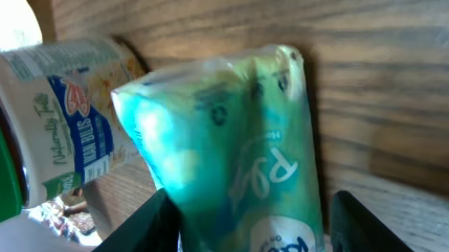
Along the line the hand is pointing, how far ahead of the fingertips does the jar lie?
Answer: ~28 millimeters.
How far is the small teal packet at (215, 115) from the fingertips, broken down into sideways, up-down and forward-back?
Answer: Left by 12 millimeters, up by 29 millimeters, forward by 0 millimeters.
How far to the side of the end effector does the jar lie?
Answer: Left by 82 millimeters.
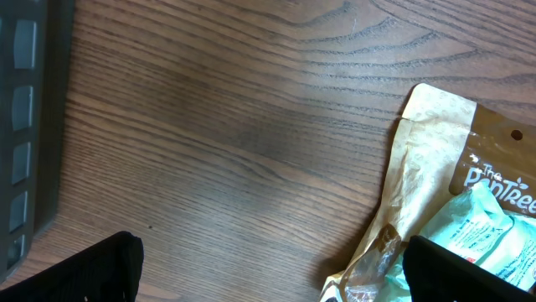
Along the line the hand is pointing, how far ahead of the fingertips does the snack bag at (462, 147) lie?
Answer: ~100 millimeters.
How far to the side of the end effector does the snack bag at (462, 147) lie?
Answer: Right by 136 millimeters.
